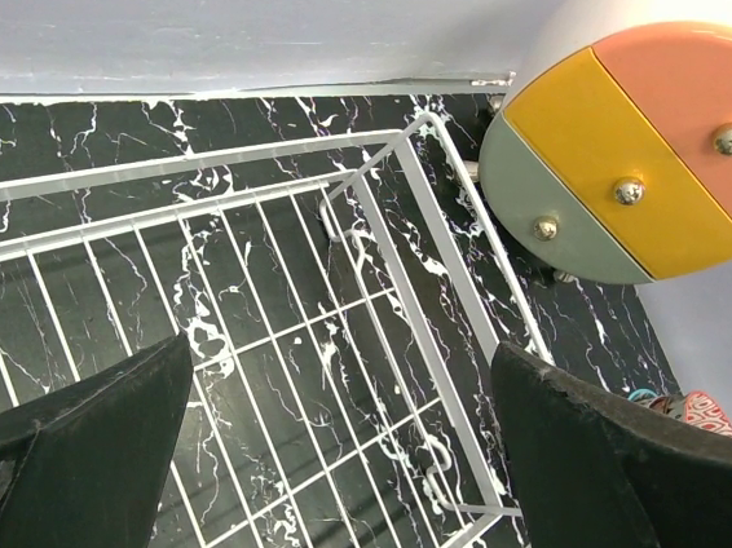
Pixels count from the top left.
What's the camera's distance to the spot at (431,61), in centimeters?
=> Approximately 53.6 cm.
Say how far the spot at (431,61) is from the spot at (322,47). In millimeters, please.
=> Looks like 157 mm.
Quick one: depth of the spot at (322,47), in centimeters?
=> Somewhere near 42.3 cm.
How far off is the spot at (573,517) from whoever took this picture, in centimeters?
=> I'd say 9.4 cm.
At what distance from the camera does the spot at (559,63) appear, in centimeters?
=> About 38.0 cm from the camera.
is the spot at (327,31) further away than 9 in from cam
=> Yes.
